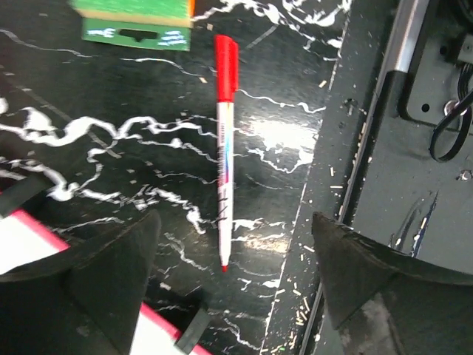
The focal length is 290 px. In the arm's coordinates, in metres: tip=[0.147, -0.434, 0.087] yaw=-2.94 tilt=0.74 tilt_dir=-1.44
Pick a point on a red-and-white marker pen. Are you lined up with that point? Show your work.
Red-and-white marker pen: at (225, 46)
Spot straight below the gripper: (229, 195)
Error right in the image ~ -0.004 m
Error up in the image ~ 0.102 m
Image right, in the arm's axes = (cos(yaw), sin(yaw)) = (cos(-2.94), sin(-2.94)) = (-0.980, -0.200)
Image up, in the arm's axes = (-sin(yaw), cos(yaw)) = (0.200, -0.980)
Move = error right * image right + error up * image up = -0.004 * (-0.980, -0.200) + 0.102 * (0.200, -0.980) = (0.024, -0.099) m
Goal = tip + move = (0.147, -0.434) + (0.024, -0.099) = (0.171, -0.533) m
Distance to move = sqrt(0.024**2 + (-0.099)**2) = 0.102 m
Lined up (within 0.02 m)? 0.102 >= 0.02, so no
